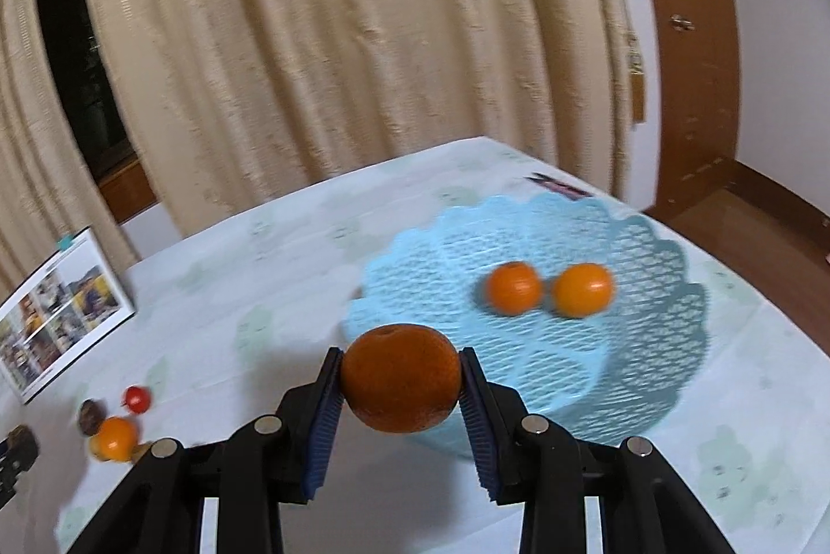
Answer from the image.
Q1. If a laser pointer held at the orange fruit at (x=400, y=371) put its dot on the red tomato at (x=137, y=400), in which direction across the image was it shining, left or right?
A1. Left.

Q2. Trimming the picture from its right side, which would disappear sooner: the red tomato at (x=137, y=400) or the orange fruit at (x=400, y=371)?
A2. The orange fruit.

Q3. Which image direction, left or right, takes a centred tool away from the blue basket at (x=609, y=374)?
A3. Left.

